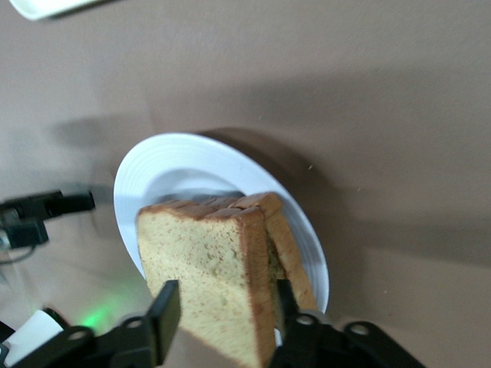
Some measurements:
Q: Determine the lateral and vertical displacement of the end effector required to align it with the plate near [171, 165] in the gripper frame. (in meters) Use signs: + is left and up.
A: 0.047, 0.067
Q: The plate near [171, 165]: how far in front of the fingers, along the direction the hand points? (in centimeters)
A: 7.5
